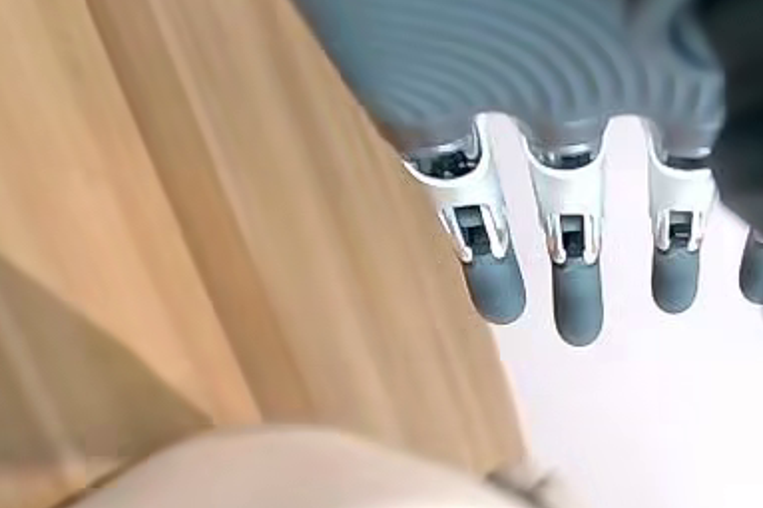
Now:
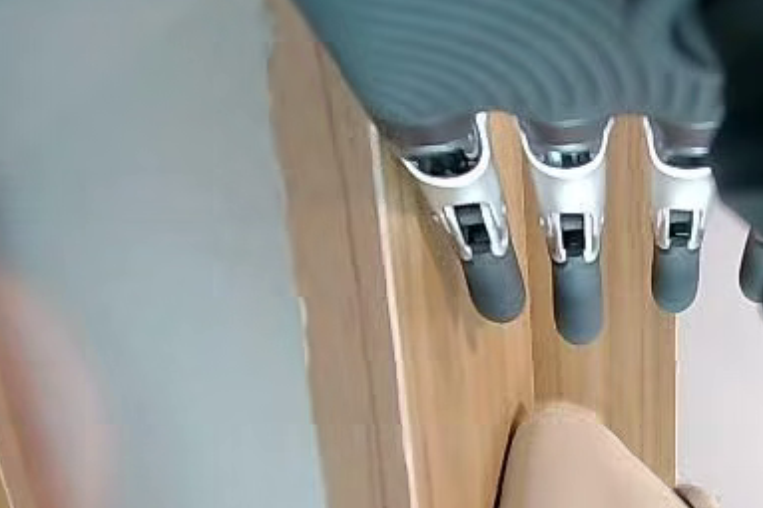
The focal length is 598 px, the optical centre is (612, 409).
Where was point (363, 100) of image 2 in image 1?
on the gripper
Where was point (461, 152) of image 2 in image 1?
on the gripper
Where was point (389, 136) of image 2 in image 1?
on the gripper
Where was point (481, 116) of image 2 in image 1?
on the gripper
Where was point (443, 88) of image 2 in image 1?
on the gripper
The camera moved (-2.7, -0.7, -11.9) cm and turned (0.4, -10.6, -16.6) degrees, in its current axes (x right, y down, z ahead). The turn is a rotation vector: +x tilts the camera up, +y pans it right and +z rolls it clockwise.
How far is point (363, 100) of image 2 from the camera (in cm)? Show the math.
Same point in image 1: it moves with the camera, so can't triangulate
Depth by eye ≈ 7.2 cm
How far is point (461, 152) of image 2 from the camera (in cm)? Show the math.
Same point in image 1: it moves with the camera, so can't triangulate
Depth by eye ≈ 8.6 cm
